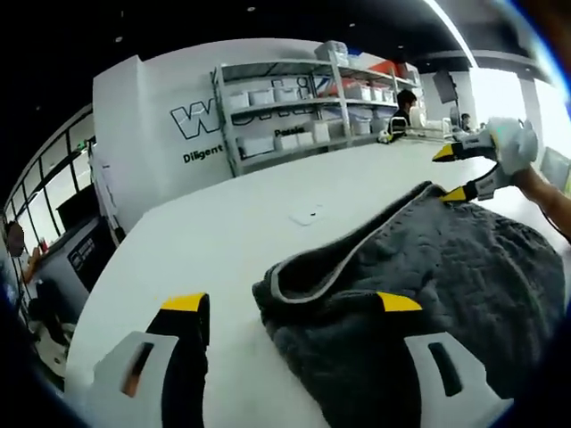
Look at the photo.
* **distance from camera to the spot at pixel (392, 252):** 6.4 inches
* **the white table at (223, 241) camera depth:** 11.9 inches
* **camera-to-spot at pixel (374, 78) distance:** 102.1 inches
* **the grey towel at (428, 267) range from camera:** 5.1 inches
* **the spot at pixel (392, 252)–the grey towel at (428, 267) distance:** 1.7 inches
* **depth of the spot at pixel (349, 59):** 81.5 inches
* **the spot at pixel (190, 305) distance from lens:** 3.4 inches
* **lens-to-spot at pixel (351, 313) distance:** 4.5 inches
